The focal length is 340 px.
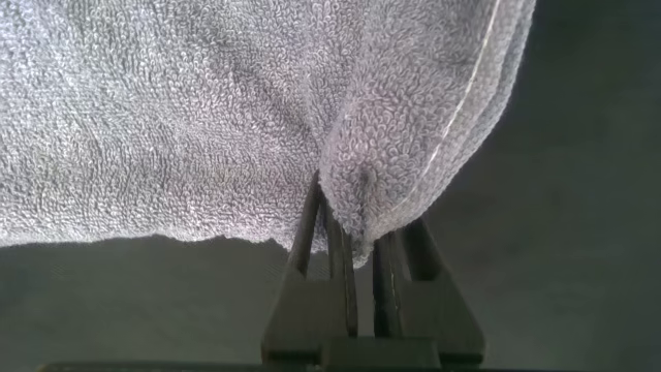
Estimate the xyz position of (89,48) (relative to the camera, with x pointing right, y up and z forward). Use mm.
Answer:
(-86, 51, 120)

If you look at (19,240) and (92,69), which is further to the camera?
(19,240)

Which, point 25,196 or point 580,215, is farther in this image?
point 580,215

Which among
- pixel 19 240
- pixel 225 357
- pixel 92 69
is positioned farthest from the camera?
pixel 225 357

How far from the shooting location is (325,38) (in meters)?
0.121

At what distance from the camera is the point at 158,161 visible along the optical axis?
138 mm

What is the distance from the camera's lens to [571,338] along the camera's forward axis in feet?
0.739

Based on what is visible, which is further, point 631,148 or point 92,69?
point 631,148

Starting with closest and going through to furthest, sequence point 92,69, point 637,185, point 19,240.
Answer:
point 92,69, point 19,240, point 637,185

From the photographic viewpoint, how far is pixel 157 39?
4.75 inches

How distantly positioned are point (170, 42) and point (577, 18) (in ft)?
0.527

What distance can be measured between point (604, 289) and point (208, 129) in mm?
247

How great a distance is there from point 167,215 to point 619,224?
0.234 meters

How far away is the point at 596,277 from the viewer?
20.1 cm

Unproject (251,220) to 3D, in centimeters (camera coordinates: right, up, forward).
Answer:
(-3.3, -1.3, 14.4)

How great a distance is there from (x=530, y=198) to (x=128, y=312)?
23.1 cm

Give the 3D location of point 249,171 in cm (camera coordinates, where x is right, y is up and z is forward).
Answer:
(-3.2, 0.8, 13.8)

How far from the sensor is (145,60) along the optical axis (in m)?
0.123

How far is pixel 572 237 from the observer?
18.6 centimetres

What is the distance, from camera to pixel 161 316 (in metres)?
0.195

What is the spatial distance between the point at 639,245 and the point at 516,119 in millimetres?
119

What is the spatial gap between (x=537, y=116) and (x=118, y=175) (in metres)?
0.187

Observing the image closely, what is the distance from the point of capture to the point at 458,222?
17.8 cm
